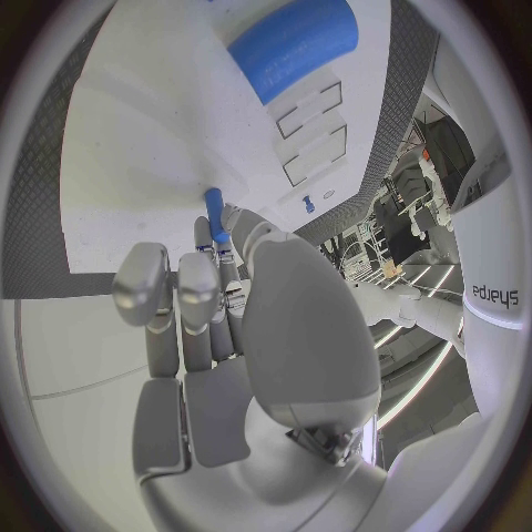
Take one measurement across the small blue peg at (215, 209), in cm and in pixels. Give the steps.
Actual span ≈ 4.6 cm
Edges: (211, 189), (222, 243)
Apparent span = √((222 - 211)² + (243 - 189)²) = 55 px
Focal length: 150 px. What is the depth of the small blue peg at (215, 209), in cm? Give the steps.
Distance from the camera = focal length × actual span / apparent span = 150 × 4.6 / 55 = 12.5 cm
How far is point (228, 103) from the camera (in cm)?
7.7
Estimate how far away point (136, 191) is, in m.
0.09
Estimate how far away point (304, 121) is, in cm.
10.1
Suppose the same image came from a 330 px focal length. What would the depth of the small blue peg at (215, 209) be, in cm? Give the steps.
Distance from the camera = focal length × actual span / apparent span = 330 × 4.6 / 55 = 27.6 cm
